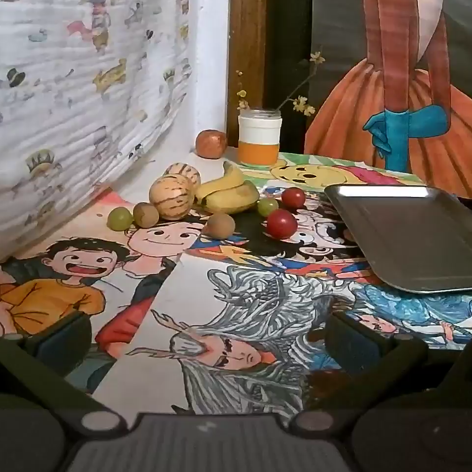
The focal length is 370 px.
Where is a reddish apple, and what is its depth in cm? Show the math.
Position in the image: (210, 141)
Edge pixels: (195, 143), (226, 145)
Size in the image = √((226 - 195)² + (145 - 143)²) = 31 px
True size ≈ 6.3 cm
Depth = focal length × true size / size in the image = 370 × 6.3 / 31 = 75.2 cm
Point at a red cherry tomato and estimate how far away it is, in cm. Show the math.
Position in the image: (282, 224)
Edge pixels: (268, 216), (294, 233)
Size in the image = √((294 - 268)² + (233 - 216)²) = 31 px
True size ≈ 3.2 cm
Depth = focal length × true size / size in the image = 370 × 3.2 / 31 = 38.2 cm
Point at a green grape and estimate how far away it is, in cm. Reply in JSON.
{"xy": [120, 219], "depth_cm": 37.6}
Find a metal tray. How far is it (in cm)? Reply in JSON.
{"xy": [416, 235], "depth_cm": 38.9}
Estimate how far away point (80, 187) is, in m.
0.350
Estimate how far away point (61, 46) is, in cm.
26.8
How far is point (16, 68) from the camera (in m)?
0.226
